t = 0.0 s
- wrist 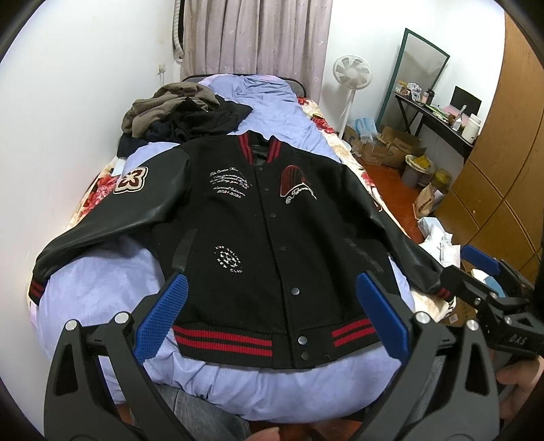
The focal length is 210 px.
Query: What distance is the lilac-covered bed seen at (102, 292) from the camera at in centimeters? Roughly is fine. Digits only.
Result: 23
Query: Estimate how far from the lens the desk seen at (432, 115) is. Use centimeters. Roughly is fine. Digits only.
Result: 117
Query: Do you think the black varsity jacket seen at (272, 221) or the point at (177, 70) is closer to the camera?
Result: black varsity jacket seen at (272, 221)
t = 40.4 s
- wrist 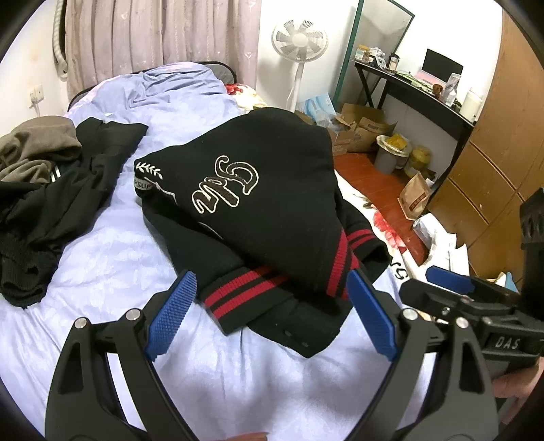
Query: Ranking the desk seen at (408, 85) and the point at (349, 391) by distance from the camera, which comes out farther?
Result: desk seen at (408, 85)
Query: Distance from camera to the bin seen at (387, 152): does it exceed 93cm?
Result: Yes.
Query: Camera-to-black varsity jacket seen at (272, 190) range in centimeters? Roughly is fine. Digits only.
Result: 32
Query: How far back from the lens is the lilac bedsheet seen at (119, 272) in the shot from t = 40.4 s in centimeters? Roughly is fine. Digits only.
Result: 26
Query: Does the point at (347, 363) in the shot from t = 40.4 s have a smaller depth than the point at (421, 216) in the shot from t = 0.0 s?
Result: Yes.
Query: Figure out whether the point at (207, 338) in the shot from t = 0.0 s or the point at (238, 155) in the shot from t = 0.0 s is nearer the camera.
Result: point at (207, 338) in the shot from t = 0.0 s
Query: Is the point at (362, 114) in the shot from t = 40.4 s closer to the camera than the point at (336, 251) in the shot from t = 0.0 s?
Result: No.
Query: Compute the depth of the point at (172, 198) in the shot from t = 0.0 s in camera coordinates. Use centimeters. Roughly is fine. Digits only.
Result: 39
